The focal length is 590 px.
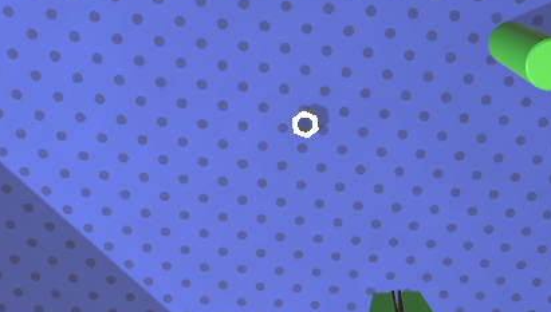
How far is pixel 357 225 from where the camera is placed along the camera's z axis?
0.413 metres

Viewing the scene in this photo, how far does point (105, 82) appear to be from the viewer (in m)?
0.399

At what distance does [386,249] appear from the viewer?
1.366 ft

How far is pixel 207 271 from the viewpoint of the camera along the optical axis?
0.437 meters

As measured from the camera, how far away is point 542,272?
1.342ft

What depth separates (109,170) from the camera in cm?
41.9
